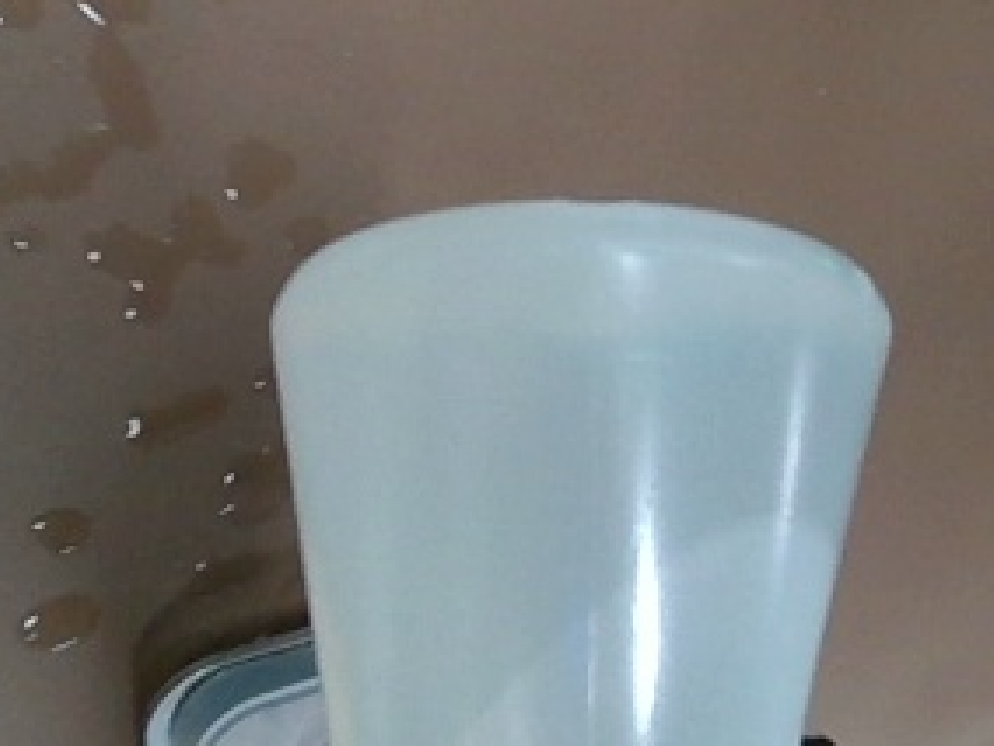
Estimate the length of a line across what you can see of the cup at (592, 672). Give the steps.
True size: about 4.7 cm
Edge pixels: (323, 672), (813, 672)
Size in pixels = 813 - 323 = 490 px
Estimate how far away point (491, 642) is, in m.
0.119
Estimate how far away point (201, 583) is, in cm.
39.6
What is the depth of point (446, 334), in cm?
11.6
